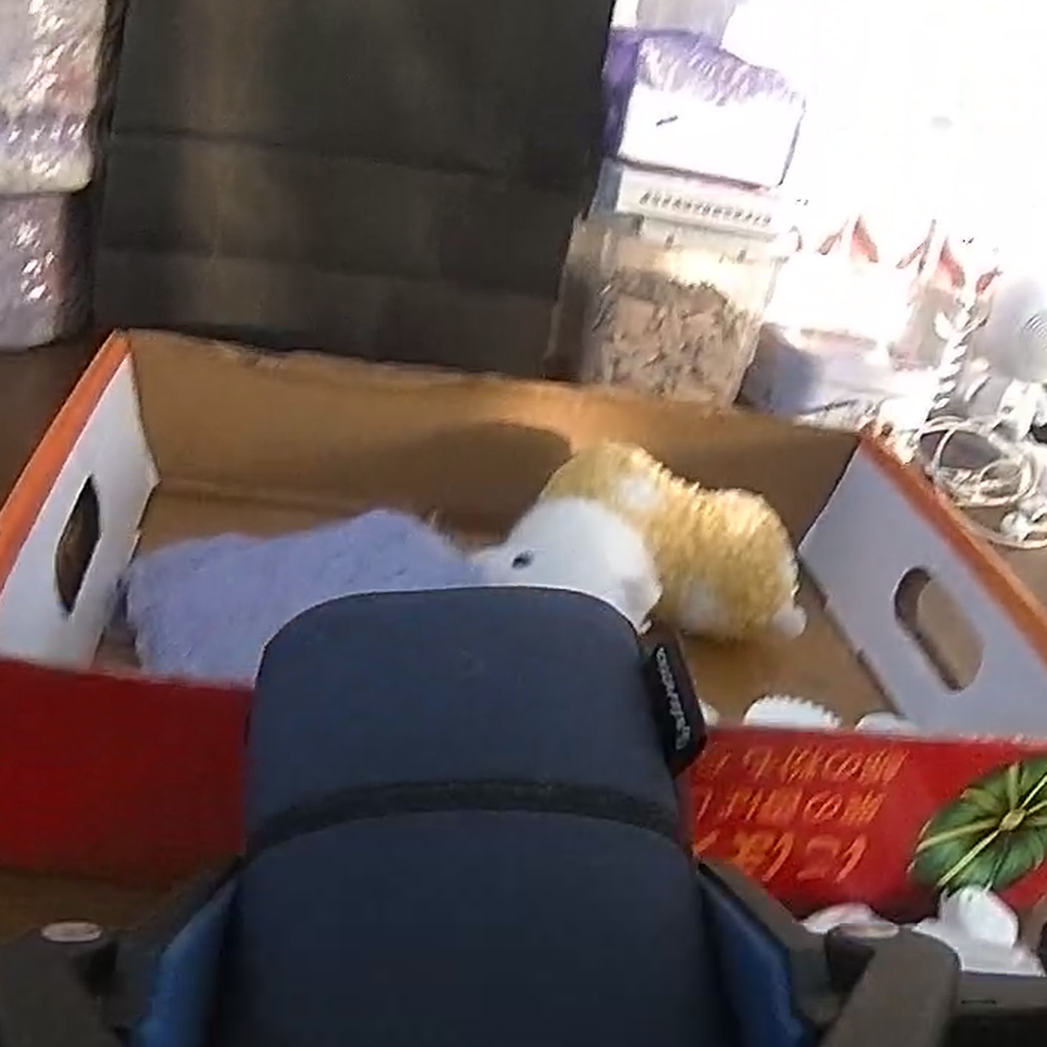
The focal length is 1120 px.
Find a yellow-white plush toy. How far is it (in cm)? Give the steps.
Position in the image: (725, 563)
Opposite edges: (596, 444), (797, 634)
Apparent span = sqrt((797 - 596)**2 + (634 - 444)**2) = 277 px
True span ~ 10.6 cm
Distance from the camera = focal length * true span / apparent span = 1120 * 10.6 / 277 = 42.9 cm
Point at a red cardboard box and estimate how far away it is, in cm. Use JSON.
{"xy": [96, 765], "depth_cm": 25.2}
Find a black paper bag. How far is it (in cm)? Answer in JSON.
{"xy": [352, 126], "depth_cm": 54.7}
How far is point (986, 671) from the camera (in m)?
0.365
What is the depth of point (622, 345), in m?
0.616
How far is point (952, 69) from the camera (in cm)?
65.5
